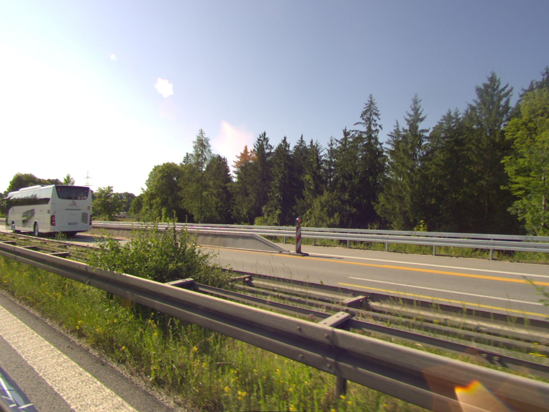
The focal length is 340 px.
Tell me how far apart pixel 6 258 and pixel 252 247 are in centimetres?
905

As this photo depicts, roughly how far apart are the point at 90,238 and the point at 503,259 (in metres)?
23.6

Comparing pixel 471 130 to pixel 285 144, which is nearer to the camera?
pixel 471 130

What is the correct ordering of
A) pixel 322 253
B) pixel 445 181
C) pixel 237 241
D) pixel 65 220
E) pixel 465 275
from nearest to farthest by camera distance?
pixel 465 275 < pixel 322 253 < pixel 237 241 < pixel 65 220 < pixel 445 181

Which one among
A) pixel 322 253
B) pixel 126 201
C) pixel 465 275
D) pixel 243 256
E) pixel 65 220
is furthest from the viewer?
pixel 126 201

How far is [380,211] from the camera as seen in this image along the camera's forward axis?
136 ft

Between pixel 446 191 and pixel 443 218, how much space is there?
10.0ft

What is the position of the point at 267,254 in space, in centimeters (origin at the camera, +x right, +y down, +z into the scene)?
(-31, 196, 1433)

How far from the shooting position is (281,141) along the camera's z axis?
191ft

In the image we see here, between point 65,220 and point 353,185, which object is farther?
point 353,185

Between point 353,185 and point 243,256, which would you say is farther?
point 353,185

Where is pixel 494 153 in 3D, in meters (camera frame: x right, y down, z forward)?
(23.38, -5.45, 36.69)

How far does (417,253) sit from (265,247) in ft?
22.0

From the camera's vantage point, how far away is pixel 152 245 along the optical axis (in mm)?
18551

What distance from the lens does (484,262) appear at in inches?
464

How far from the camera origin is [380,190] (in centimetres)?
4428

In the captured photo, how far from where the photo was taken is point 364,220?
1774 inches

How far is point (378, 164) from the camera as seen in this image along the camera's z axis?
4705 cm

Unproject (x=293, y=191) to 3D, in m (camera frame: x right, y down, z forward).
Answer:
(3.12, -2.34, 55.90)

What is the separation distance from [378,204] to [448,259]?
33.7 metres

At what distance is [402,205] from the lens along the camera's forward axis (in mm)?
39199

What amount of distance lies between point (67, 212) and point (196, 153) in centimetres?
1402

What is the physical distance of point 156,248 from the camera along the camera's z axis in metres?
17.2
